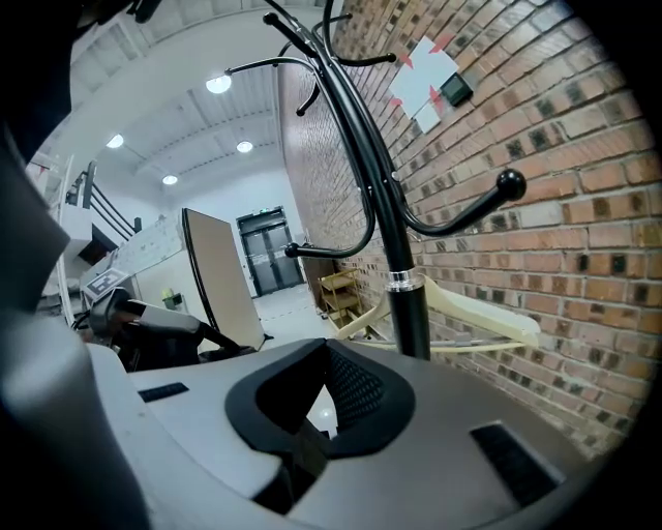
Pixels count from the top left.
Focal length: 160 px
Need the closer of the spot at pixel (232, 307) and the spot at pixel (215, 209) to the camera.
spot at pixel (232, 307)

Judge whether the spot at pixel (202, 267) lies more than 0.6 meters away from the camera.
Yes

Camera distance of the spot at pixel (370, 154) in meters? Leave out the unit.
0.16

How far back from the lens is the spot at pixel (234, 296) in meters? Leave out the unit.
1.74

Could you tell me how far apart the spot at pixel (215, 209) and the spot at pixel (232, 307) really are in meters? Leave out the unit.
5.11

